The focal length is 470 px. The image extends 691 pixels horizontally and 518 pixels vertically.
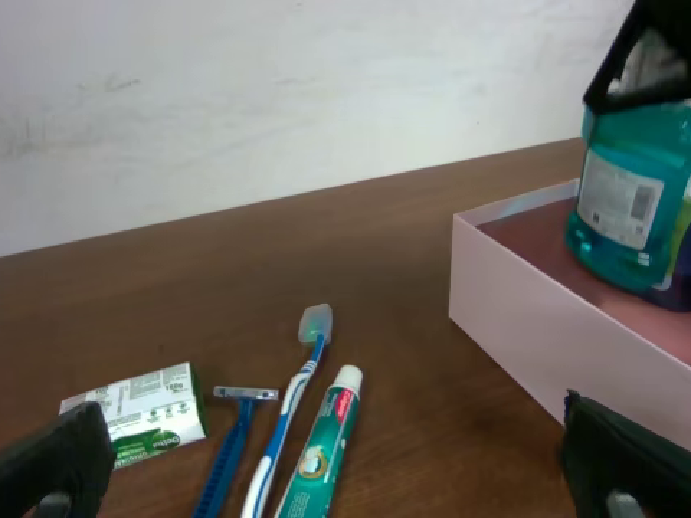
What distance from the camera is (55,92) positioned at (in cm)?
49.3

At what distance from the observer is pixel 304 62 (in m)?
0.558

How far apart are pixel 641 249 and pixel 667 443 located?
0.945 ft

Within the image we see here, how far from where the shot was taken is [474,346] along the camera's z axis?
1.162 ft

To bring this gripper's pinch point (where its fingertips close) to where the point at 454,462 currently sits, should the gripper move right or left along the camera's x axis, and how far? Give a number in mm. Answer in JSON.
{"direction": "right", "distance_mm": 66}

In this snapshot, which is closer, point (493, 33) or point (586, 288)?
point (586, 288)

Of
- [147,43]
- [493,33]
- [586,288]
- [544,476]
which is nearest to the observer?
[544,476]

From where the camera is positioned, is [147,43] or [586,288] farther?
[147,43]

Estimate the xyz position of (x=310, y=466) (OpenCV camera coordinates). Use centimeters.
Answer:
(-1.9, 11.5, 25.6)

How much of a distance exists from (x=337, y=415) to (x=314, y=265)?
0.211 m

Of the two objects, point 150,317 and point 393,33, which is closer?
point 150,317

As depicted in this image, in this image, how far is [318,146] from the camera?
2.006 ft

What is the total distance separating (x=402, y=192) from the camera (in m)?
0.610

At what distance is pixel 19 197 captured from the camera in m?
0.531

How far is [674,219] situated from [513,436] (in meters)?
0.172

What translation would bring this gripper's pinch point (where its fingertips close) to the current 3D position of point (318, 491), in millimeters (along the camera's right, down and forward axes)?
(-12, 89, 151)

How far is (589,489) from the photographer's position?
86 millimetres

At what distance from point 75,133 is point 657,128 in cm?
54.7

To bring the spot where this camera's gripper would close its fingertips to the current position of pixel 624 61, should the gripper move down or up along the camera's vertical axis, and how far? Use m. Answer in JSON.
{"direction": "up", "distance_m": 0.145}

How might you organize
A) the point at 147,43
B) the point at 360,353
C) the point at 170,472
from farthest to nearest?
the point at 147,43
the point at 360,353
the point at 170,472

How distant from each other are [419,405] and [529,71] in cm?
53.7

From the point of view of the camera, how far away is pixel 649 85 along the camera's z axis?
26.3 centimetres

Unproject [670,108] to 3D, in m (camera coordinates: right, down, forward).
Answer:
(0.188, -0.087, 0.271)

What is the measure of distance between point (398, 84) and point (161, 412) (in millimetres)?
487

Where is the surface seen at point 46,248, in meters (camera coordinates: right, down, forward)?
(-0.366, -0.013, 0.564)

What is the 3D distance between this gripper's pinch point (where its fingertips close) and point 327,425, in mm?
195

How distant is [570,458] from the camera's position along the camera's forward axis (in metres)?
0.092
